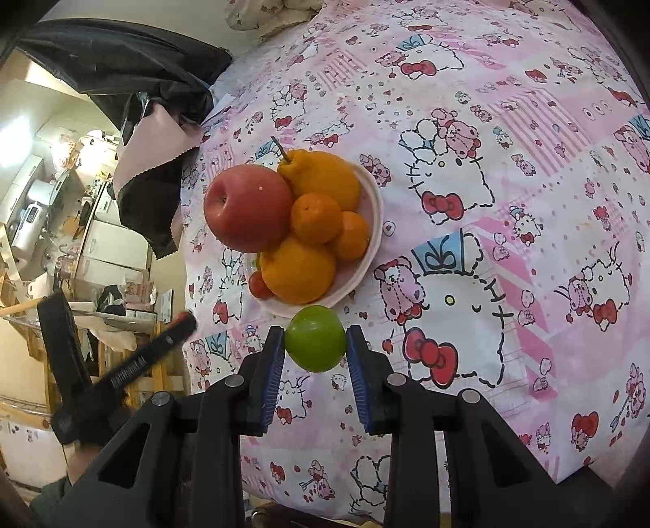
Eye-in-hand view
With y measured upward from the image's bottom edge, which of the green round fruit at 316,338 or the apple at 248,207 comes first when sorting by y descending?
the apple

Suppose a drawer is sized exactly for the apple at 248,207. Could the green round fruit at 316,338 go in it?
yes

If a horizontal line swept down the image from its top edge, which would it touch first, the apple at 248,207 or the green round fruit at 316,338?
the apple

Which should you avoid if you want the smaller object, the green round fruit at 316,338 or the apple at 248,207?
the apple

